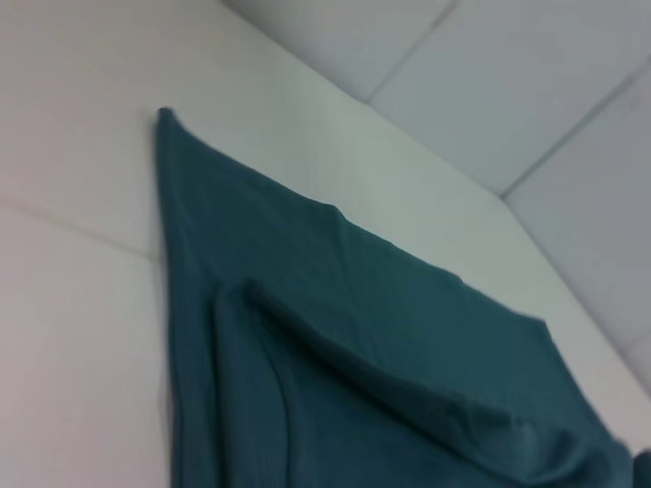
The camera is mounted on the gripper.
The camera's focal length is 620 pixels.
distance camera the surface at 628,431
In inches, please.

28.0 inches, roughly.

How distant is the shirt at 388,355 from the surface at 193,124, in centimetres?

roughly 24.6 centimetres

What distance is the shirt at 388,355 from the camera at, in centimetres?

46.0 centimetres from the camera.

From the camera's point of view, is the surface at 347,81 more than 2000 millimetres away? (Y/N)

N.

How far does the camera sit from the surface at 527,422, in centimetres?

Close to 52.9 centimetres.

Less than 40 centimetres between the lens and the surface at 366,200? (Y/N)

N.

